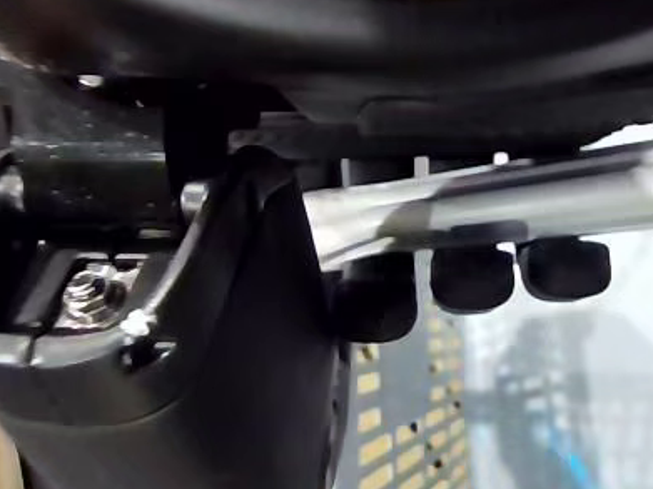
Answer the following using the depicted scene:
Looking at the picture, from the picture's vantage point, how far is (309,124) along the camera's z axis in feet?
0.27

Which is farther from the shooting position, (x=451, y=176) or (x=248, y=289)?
(x=451, y=176)

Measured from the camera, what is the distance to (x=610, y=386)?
0.31 metres

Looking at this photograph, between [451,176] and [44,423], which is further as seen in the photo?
[451,176]

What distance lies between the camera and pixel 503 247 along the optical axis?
0.12 m

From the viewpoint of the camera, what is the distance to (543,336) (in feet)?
1.07

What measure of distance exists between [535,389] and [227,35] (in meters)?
0.34

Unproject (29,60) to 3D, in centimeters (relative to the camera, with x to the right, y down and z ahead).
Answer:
(-3.2, -2.0, 5.6)

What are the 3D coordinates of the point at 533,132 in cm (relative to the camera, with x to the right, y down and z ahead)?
(3.0, -1.6, 7.0)

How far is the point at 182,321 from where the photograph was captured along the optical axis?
2.12 inches

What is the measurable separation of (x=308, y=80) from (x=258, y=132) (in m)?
0.03

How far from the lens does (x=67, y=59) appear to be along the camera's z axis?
5.4 cm

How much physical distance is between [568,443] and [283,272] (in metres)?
0.30

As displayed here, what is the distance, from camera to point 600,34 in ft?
0.15

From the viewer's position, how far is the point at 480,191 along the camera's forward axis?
8.7cm

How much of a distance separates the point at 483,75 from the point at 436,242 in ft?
0.16

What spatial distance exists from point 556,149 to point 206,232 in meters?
0.06

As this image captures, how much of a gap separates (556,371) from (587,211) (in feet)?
0.91

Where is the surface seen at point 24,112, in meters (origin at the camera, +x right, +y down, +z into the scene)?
(-0.034, -0.015, 0.059)

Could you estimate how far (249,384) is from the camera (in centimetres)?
6.6
